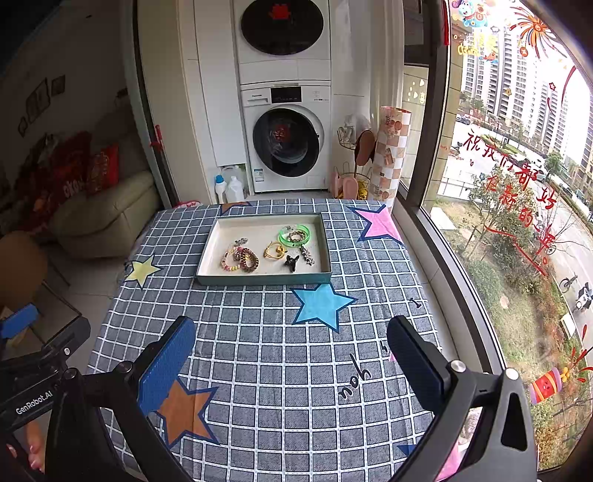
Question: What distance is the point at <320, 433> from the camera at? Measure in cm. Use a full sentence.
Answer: From where the picture was taken, the point at <320, 433> is about 26.9 cm away.

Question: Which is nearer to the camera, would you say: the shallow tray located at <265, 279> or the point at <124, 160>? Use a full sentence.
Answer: Of the shallow tray located at <265, 279> and the point at <124, 160>, nearest the camera position is the shallow tray located at <265, 279>.

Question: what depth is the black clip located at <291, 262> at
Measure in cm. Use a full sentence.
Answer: As far as I can tell, the black clip located at <291, 262> is 50.1 cm from the camera.

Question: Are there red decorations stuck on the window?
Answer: Yes, there are

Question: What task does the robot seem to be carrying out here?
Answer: It seems to be getting ready to pick up or sort small accessories on the table.

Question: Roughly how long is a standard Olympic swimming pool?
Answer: An Olympic swimming pool is 50 metres long.

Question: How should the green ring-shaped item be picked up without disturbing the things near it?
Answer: Pinch its rim and lift straight up

